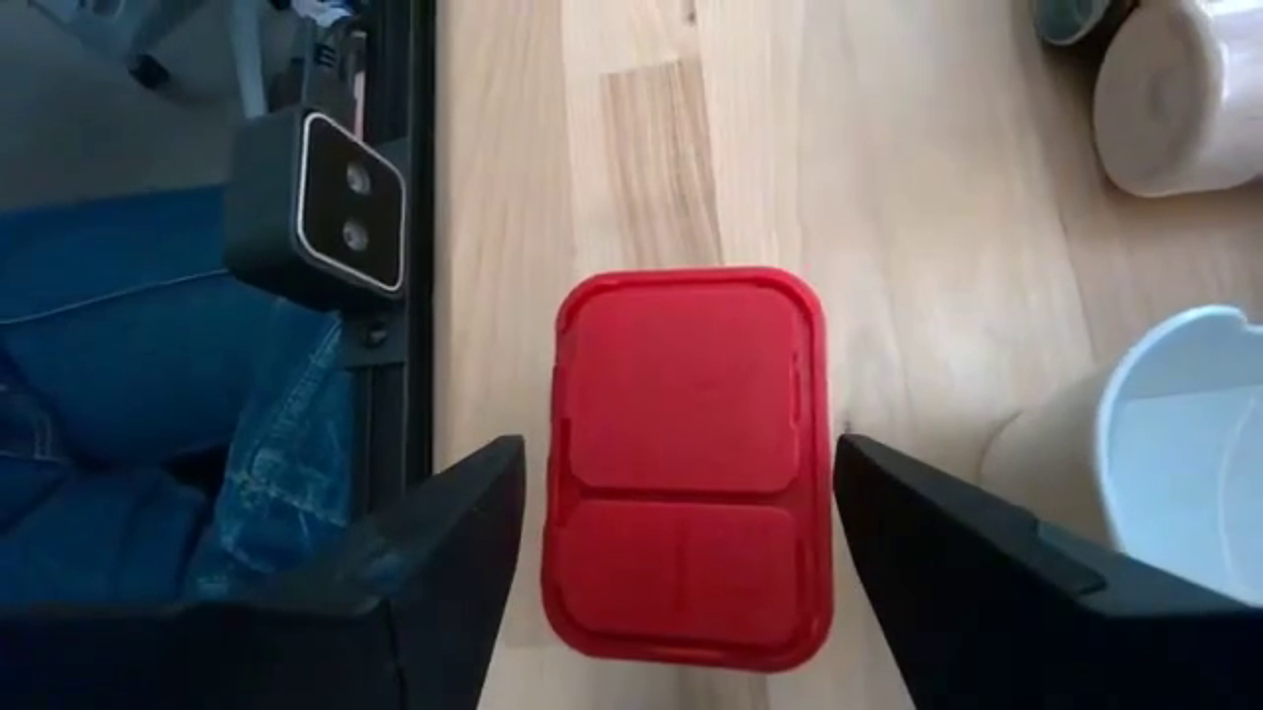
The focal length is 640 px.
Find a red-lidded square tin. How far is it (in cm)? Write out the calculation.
Pixel: (683, 464)
Edge pixels: (687, 269), (687, 665)
Apparent size = 665 - 269 = 396 px
Actual size ~ 6.8 cm
Depth = focal length * actual size / apparent size = 640 * 6.8 / 396 = 11.0 cm
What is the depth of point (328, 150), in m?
0.175
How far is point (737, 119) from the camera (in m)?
0.212
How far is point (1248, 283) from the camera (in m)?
0.166
